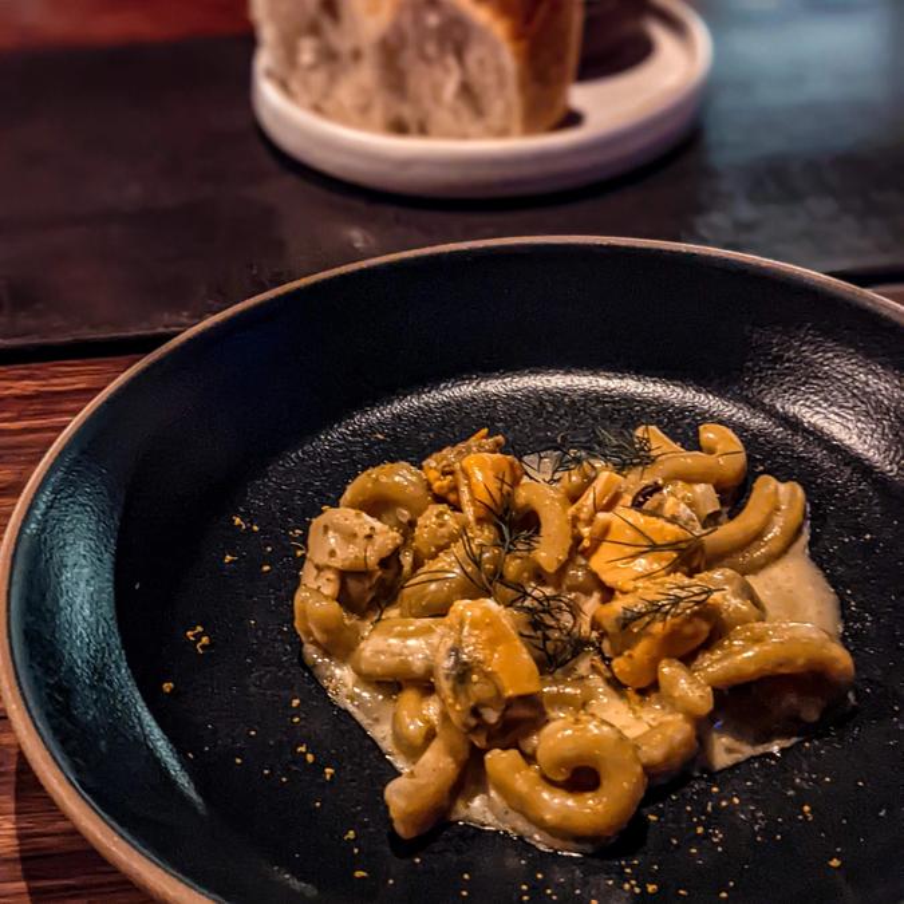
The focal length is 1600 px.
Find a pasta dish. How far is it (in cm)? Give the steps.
Pixel: (568, 624)
Endpoints: (303, 640), (837, 608)
Apparent size = sqrt((837 - 303)^2 + (640 - 608)^2) = 535 px
Actual size: about 13.0 cm
Depth = focal length * actual size / apparent size = 1600 * 13.0 / 535 = 38.9 cm
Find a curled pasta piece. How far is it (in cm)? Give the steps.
Pixel: (773, 655)
Endpoints: (694, 660), (847, 651)
Apparent size = sqrt((847 - 694)^2 + (660 - 651)^2) = 153 px
Actual size: about 3.6 cm
Depth = focal length * actual size / apparent size = 1600 * 3.6 / 153 = 37.6 cm
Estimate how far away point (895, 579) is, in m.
0.414
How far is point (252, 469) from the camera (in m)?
0.450
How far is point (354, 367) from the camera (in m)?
0.476
